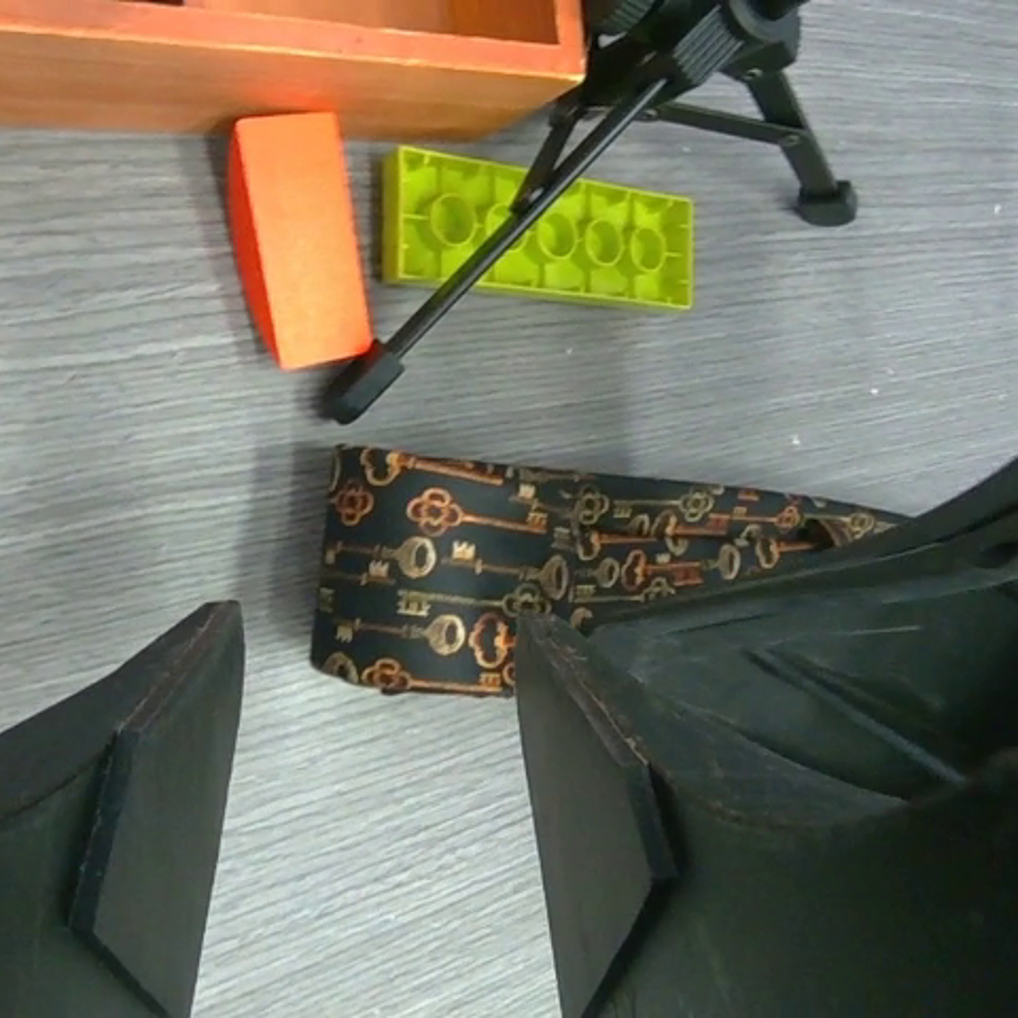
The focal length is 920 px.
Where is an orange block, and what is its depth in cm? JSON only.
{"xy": [287, 160], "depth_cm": 20.2}
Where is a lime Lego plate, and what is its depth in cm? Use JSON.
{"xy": [605, 249], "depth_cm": 25.7}
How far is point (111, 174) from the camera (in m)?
0.203
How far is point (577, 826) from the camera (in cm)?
9.7
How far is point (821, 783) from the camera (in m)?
0.075
